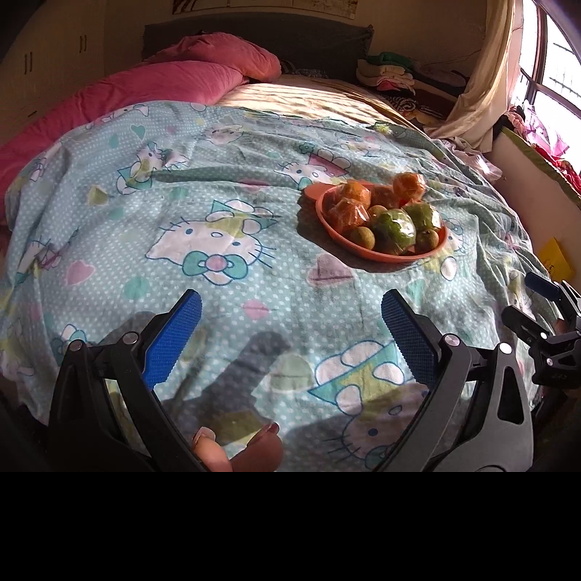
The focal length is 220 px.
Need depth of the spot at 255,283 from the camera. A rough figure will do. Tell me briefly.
It's 16 cm away.

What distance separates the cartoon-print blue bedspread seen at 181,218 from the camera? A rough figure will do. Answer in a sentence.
The camera is 20 cm from the cartoon-print blue bedspread seen at 181,218.

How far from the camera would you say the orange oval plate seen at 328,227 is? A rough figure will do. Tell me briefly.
Looks like 19 cm.

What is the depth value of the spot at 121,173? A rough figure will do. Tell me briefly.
Looks like 21 cm.

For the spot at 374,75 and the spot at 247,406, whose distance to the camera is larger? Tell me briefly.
The spot at 374,75.

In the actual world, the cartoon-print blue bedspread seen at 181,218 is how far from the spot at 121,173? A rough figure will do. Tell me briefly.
Roughly 11 cm in a straight line.

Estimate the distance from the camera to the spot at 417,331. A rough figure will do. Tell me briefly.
Looks like 7 cm.

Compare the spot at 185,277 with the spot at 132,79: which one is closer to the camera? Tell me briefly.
The spot at 185,277 is the nearer one.

